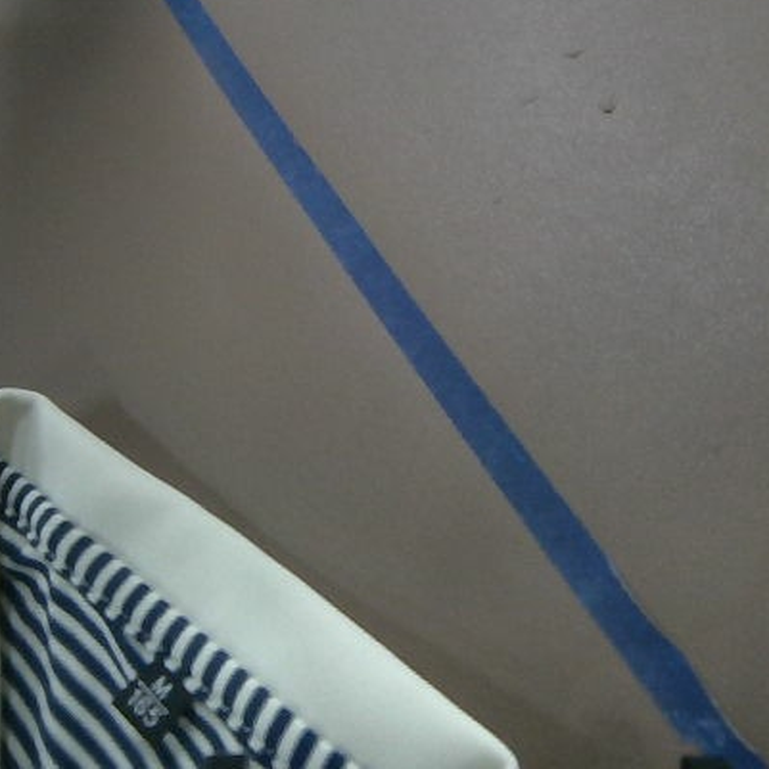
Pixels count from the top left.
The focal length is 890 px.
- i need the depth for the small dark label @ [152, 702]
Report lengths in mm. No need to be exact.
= 196
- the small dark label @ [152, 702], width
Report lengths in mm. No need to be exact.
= 14
